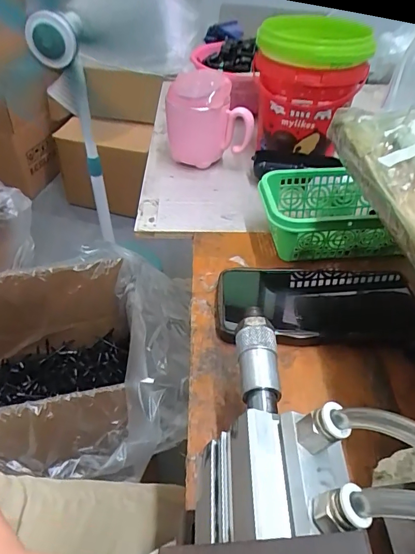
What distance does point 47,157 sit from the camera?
5.766 feet

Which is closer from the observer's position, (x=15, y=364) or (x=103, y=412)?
(x=103, y=412)

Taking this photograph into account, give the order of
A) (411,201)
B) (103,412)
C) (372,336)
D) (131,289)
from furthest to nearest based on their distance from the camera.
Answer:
(131,289), (103,412), (372,336), (411,201)

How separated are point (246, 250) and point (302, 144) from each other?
186mm

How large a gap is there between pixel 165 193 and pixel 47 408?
335 mm

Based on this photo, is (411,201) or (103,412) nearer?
(411,201)

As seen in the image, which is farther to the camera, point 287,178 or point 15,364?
point 15,364

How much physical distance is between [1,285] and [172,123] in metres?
0.476

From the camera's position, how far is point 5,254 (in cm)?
94.3

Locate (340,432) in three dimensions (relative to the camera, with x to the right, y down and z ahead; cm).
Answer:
(5.2, 6.1, 16.1)

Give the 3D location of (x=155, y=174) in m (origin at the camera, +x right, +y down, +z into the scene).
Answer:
(-0.067, -0.131, 0.526)

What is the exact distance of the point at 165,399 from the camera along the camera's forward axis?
0.584 m

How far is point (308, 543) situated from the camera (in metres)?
0.133

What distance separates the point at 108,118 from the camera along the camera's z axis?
5.473 feet

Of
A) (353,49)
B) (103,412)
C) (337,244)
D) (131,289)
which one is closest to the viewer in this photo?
(337,244)

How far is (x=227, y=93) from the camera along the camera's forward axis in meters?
0.480

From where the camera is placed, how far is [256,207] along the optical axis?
45.9 cm

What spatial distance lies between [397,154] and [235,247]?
0.183 m

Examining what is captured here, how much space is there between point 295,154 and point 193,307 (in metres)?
0.272

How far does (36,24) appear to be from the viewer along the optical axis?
85.3 centimetres

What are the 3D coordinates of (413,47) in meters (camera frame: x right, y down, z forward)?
(0.211, -0.235, 0.419)

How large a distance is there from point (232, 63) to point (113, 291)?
46.0 cm

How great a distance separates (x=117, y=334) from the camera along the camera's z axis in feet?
2.960
